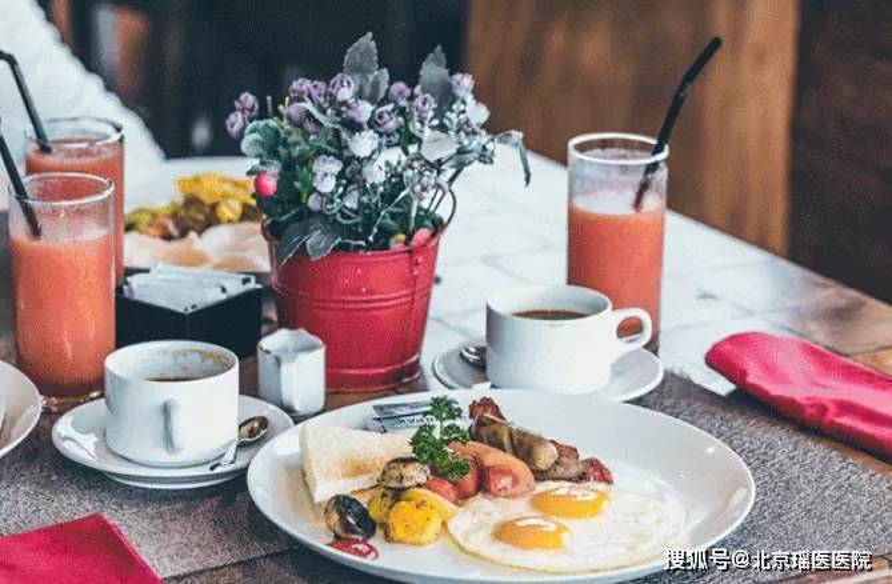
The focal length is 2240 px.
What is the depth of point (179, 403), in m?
1.312
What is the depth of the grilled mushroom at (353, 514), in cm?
123.0
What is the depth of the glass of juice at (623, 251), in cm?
156.4
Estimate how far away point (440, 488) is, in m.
1.257
